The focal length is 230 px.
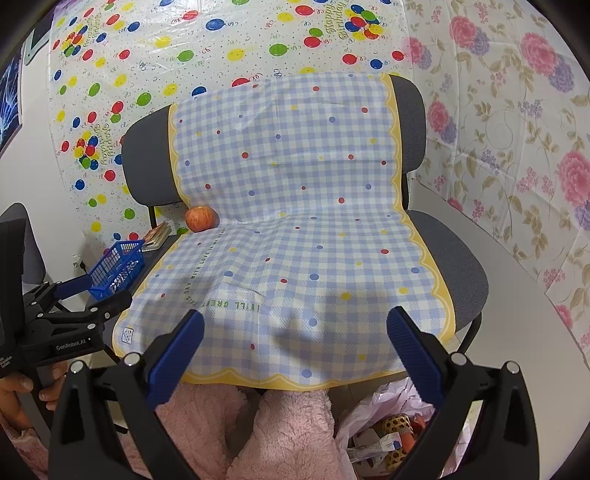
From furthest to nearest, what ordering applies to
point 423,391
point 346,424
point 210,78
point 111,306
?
point 210,78
point 346,424
point 111,306
point 423,391

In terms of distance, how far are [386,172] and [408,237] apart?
0.185 metres

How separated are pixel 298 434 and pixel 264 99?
2.177 feet

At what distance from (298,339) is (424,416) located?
361 millimetres

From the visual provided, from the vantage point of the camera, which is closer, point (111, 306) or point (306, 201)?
point (111, 306)

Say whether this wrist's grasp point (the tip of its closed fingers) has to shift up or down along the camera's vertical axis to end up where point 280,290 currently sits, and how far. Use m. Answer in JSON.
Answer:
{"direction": "down", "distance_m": 0.024}

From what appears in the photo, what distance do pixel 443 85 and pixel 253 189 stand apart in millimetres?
672

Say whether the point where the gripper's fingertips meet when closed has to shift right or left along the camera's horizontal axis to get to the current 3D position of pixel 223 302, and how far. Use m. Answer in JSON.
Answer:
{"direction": "left", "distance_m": 0.107}

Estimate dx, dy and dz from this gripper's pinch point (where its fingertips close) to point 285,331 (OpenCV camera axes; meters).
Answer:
(-0.014, 0.074, 0.165)

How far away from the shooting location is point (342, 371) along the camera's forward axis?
0.280 meters

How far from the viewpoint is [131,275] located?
40.5 cm

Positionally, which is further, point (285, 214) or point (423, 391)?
point (285, 214)

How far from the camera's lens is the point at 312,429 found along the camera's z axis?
0.899 feet

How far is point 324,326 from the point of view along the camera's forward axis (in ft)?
0.942

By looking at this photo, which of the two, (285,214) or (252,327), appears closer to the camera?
(252,327)

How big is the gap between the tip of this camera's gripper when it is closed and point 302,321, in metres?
0.177

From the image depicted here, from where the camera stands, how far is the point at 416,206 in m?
0.819

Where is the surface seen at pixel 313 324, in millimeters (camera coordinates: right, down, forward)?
(25, 100, 291)

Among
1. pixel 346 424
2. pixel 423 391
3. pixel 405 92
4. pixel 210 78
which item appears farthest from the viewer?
pixel 210 78

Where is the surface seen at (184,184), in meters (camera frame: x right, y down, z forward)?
(-0.290, -0.171, 0.532)

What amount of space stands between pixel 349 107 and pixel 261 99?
206 millimetres

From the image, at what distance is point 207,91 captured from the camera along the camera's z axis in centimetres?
50.8

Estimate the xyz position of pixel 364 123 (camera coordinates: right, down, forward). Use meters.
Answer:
(0.165, -0.296, 0.457)

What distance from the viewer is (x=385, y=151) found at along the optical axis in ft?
1.566

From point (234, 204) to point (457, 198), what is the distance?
2.215 feet

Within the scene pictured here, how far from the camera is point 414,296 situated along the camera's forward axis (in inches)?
11.73

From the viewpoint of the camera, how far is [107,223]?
66.6 centimetres
